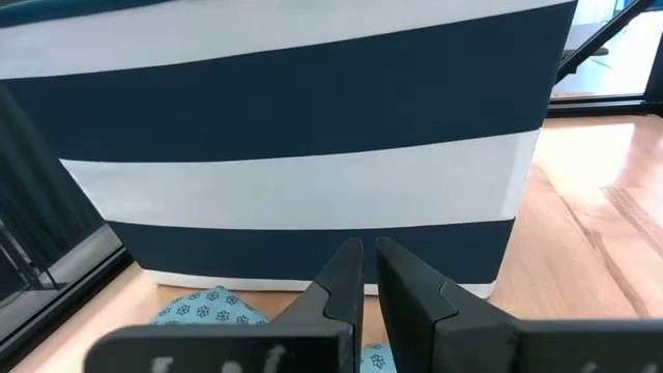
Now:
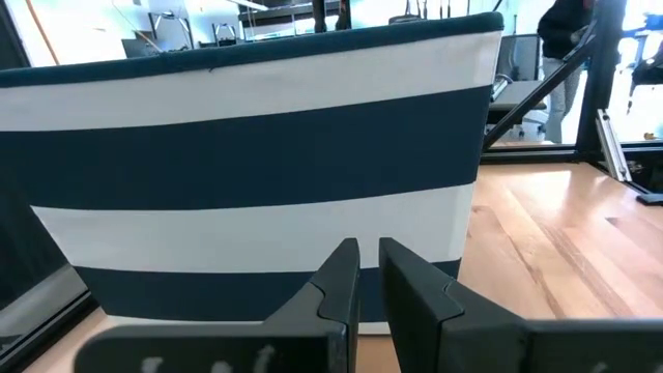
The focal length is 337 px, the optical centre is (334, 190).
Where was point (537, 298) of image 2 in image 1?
[594, 264]
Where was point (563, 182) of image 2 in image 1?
[625, 137]
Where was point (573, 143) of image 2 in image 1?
[641, 92]
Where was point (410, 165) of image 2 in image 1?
[462, 107]
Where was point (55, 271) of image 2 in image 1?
[104, 227]
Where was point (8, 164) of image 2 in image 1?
[32, 114]
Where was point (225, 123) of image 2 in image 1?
[246, 60]
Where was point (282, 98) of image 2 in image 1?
[311, 26]
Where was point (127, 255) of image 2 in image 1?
[155, 209]
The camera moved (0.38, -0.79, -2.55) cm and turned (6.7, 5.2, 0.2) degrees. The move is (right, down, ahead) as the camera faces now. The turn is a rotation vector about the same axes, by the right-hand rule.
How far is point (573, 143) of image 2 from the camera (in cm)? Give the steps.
Match in image 1: (641, 92)
Lens distortion: small
Without the rotation = (641, 92) rotated by (-6.7, -5.2, -0.2) degrees = (582, 138)
Shift in x = 582 - 573 = 9 px, too small to triangulate
Depth by eye: about 71.1 cm
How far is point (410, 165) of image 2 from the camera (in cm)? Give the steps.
Match in image 1: (462, 107)
Lens distortion: small
Without the rotation = (462, 107) rotated by (-6.7, -5.2, -0.2) degrees = (426, 149)
Shift in x = 426 - 410 = 16 px
Pixels from centre = 426 - 334 = 92 px
Depth = (focal length * move right - pixels from centre * move ahead) / shift = (337 * 0.38 - 92 * (-2.55)) / 16 = (128.06 - (-234.6)) / 16 = 362.66 / 16 = 22.7 cm
